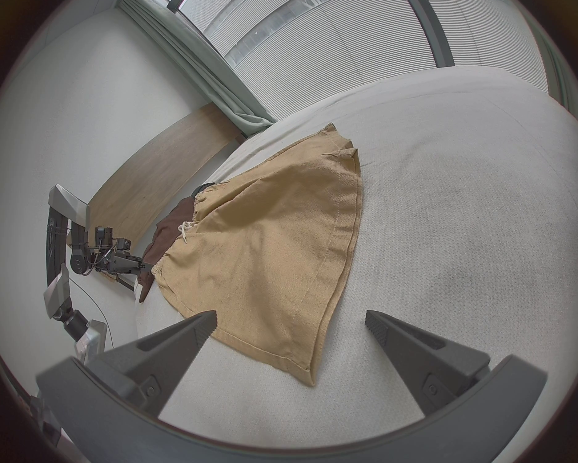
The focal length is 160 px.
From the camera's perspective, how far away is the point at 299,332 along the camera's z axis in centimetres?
10.3

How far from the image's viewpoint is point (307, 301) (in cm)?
11.6

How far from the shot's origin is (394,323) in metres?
0.062

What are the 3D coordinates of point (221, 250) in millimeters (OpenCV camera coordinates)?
(-104, 29, 233)

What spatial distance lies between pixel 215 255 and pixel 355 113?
467mm

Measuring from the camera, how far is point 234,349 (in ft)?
0.418

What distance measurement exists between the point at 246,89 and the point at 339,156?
50.90 inches

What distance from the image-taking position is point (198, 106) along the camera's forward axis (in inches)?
39.59

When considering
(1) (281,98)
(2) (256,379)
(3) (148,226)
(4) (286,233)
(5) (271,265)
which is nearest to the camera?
(2) (256,379)

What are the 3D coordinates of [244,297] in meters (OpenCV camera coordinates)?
(-0.046, 0.068, 0.157)

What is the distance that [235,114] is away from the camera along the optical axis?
3.479ft

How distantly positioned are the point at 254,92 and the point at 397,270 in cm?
147.3

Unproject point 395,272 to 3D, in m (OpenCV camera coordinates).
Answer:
(0.073, 0.029, 0.096)

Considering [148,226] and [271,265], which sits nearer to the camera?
[271,265]

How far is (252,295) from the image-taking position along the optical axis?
15.2 cm

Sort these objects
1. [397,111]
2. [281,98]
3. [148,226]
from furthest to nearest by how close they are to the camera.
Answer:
1. [281,98]
2. [148,226]
3. [397,111]

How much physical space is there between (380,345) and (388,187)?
0.140m

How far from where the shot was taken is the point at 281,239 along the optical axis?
18.0 centimetres

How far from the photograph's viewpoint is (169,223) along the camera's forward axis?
1.664ft

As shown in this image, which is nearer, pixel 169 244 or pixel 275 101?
pixel 169 244

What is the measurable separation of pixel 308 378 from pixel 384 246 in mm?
109

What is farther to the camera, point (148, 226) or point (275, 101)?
point (275, 101)

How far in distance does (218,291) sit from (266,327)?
0.288 ft
